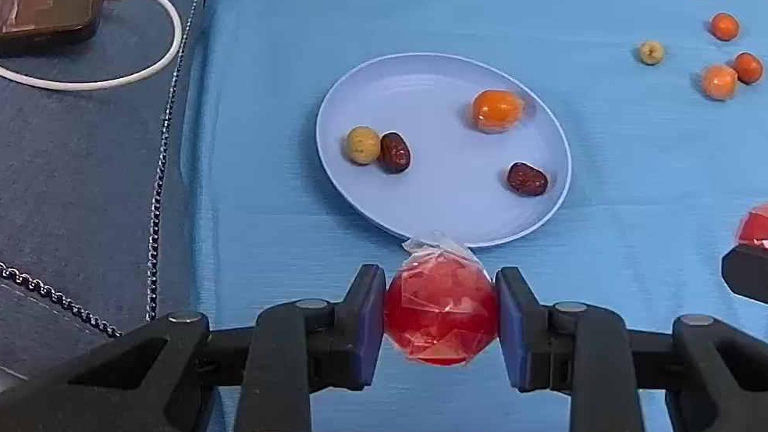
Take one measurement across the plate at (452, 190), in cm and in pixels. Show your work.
Real span ≈ 20.0 cm
Opposite edges: (316, 129), (570, 167)
Span in pixels = √((570 - 316)² + (167 - 129)²) = 257 px
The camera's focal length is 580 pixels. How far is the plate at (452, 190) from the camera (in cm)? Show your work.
Depth = focal length × real span / span in pixels = 580 × 20.0 / 257 = 45.1 cm
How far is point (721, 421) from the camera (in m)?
0.06
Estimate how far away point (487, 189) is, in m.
0.44
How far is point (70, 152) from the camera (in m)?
0.24
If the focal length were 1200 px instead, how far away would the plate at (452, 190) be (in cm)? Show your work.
Depth = focal length × real span / span in pixels = 1200 × 20.0 / 257 = 93.4 cm
